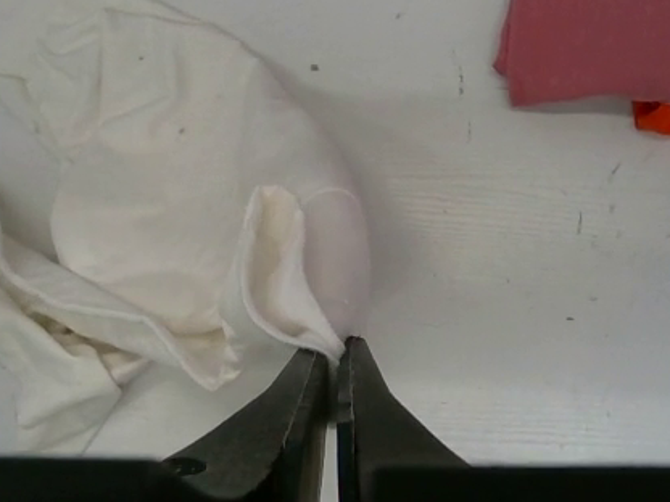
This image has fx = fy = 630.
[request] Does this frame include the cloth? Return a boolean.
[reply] True
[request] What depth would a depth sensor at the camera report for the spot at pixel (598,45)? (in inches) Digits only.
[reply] 16.0
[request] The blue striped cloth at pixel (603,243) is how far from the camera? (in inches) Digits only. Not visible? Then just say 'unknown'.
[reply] unknown
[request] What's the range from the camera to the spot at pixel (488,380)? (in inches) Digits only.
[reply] 18.0
